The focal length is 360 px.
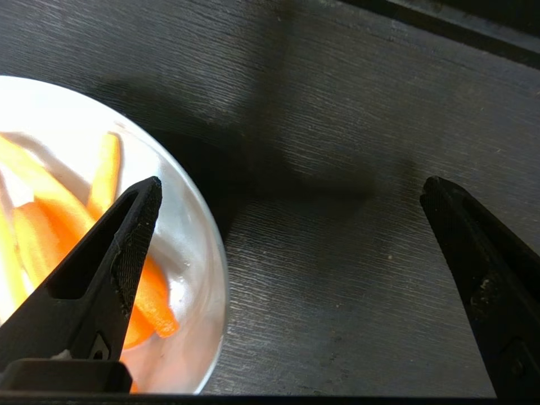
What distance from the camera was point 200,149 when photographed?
139 millimetres

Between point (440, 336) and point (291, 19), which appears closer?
point (291, 19)

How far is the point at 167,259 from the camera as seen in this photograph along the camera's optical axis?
0.470 feet

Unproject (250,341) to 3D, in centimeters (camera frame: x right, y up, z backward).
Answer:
(-0.8, -5.8, -15.2)

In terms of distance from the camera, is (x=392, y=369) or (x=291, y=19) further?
(x=392, y=369)

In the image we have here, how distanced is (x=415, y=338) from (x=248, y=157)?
0.105 m

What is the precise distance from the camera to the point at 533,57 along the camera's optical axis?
13.7 cm

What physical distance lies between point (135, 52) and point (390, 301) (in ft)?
0.458

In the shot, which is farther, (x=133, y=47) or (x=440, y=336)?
(x=440, y=336)

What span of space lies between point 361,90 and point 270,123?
3.7cm

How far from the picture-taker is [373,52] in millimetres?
135

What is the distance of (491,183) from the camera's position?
0.146 m

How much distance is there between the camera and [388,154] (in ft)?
0.466

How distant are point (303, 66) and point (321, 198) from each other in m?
0.050

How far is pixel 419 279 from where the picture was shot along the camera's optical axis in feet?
0.498

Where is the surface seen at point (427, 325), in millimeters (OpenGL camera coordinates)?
(67, -53, -155)

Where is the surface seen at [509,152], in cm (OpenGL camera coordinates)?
(9.5, 2.0, -14.4)

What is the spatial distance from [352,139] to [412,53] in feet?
0.125

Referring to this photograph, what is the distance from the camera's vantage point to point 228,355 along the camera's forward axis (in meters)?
0.153

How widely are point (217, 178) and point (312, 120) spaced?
43 millimetres

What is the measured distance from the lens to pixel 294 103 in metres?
0.137
